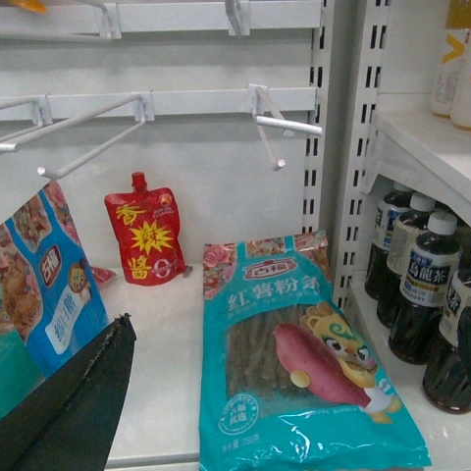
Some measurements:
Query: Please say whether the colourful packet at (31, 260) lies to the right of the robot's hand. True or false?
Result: false
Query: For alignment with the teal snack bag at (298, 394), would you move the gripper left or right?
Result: right
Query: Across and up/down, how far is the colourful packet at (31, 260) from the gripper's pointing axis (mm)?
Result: left: 196 mm, down: 109 mm
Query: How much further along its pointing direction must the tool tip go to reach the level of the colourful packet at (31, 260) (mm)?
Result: about 202 mm
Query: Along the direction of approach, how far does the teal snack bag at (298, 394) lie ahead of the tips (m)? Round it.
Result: about 0.17 m
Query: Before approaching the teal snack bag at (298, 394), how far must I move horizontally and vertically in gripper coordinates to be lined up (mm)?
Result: right: 32 mm, down: 244 mm
